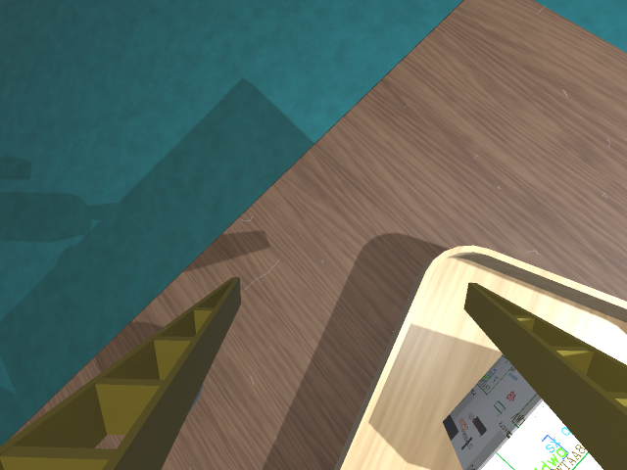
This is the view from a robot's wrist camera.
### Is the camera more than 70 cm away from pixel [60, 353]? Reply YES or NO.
YES

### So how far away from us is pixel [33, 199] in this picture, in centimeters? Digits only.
128.7

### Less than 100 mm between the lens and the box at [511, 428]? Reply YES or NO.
NO

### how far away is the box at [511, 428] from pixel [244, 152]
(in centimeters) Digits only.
107.1

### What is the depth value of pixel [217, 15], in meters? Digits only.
1.218

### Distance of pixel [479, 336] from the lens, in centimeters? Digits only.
22.4

